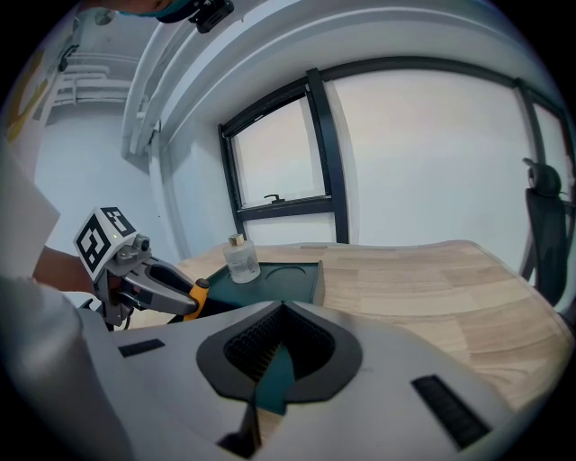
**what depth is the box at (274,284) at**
24.4 cm.

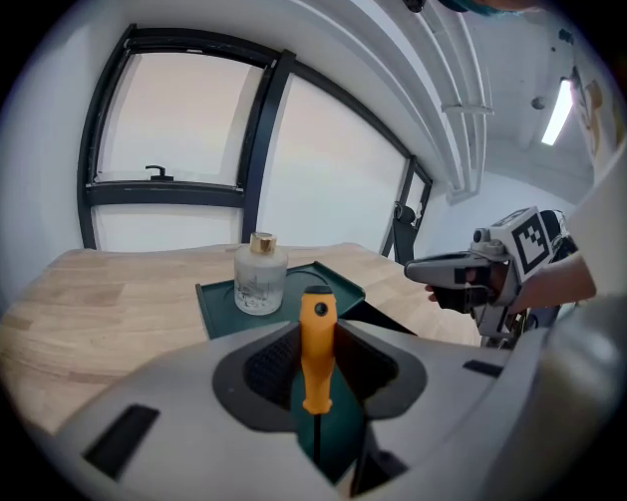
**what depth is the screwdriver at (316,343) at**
10.1 cm.

